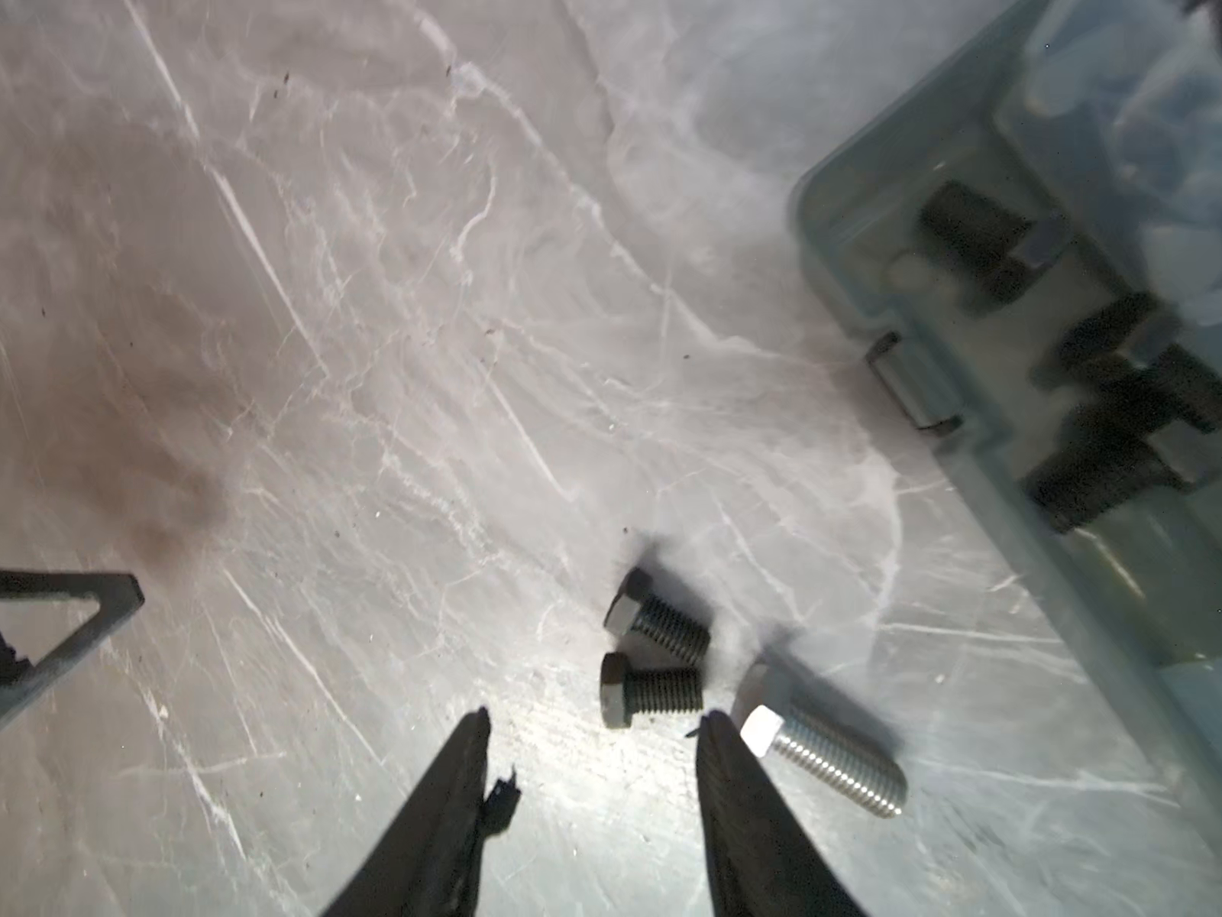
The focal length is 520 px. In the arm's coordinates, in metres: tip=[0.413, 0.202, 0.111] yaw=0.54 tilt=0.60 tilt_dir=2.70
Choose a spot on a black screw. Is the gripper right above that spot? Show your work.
Black screw: at (642, 613)
Going straight down, the gripper lands at: (676, 609)
Error right in the image ~ -0.009 m
Error up in the image ~ 0.000 m
Image right, in the arm's axes = (cos(yaw), sin(yaw)) = (cos(0.54), sin(0.54)) = (0.858, 0.514)
Image up, in the arm's axes = (-sin(yaw), cos(yaw)) = (-0.514, 0.858)
Move = error right * image right + error up * image up = -0.009 * (0.858, 0.514) + 0.000 * (-0.514, 0.858) = (-0.008, -0.005) m
Target = tip + move = (0.413, 0.202) + (-0.008, -0.005) = (0.405, 0.197) m
Length of the move = sqrt((-0.008)**2 + (-0.005)**2) = 0.009 m
Lined up (within 0.02 m)? 0.009 < 0.02, so yes
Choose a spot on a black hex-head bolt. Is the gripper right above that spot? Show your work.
Black hex-head bolt: at (632, 692)
Going straight down, the gripper lands at: (676, 609)
Error right in the image ~ -0.013 m
Error up in the image ~ -0.026 m
Image right, in the arm's axes = (cos(yaw), sin(yaw)) = (cos(0.54), sin(0.54)) = (0.858, 0.514)
Image up, in the arm's axes = (-sin(yaw), cos(yaw)) = (-0.514, 0.858)
Move = error right * image right + error up * image up = -0.013 * (0.858, 0.514) + (-0.026) * (-0.514, 0.858) = (0.002, -0.029) m
Target = tip + move = (0.413, 0.202) + (0.002, -0.029) = (0.415, 0.173) m
Length of the move = sqrt(0.002**2 + (-0.029)**2) = 0.029 m
Lined up (within 0.02 m)? 0.029 >= 0.02, so no
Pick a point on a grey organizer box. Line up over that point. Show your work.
Grey organizer box: at (1085, 112)
Going straight down, the gripper lands at: (676, 609)
Error right in the image ~ 0.106 m
Error up in the image ~ 0.128 m
Image right, in the arm's axes = (cos(yaw), sin(yaw)) = (cos(0.54), sin(0.54)) = (0.858, 0.514)
Image up, in the arm's axes = (-sin(yaw), cos(yaw)) = (-0.514, 0.858)
Move = error right * image right + error up * image up = 0.106 * (0.858, 0.514) + 0.128 * (-0.514, 0.858) = (0.025, 0.164) m
Target = tip + move = (0.413, 0.202) + (0.025, 0.164) = (0.438, 0.366) m
Length of the move = sqrt(0.025**2 + 0.164**2) = 0.166 m
Lined up already (within 0.02 m)? 0.166 >= 0.02, so no
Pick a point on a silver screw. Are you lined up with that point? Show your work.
Silver screw: at (785, 727)
Going straight down, the gripper lands at: (676, 609)
Error right in the image ~ 0.035 m
Error up in the image ~ -0.028 m
Image right, in the arm's axes = (cos(yaw), sin(yaw)) = (cos(0.54), sin(0.54)) = (0.858, 0.514)
Image up, in the arm's axes = (-sin(yaw), cos(yaw)) = (-0.514, 0.858)
Move = error right * image right + error up * image up = 0.035 * (0.858, 0.514) + (-0.028) * (-0.514, 0.858) = (0.044, -0.006) m
Target = tip + move = (0.413, 0.202) + (0.044, -0.006) = (0.457, 0.196) m
Length of the move = sqrt(0.044**2 + (-0.006)**2) = 0.044 m
Lined up (within 0.02 m)? 0.044 >= 0.02, so no
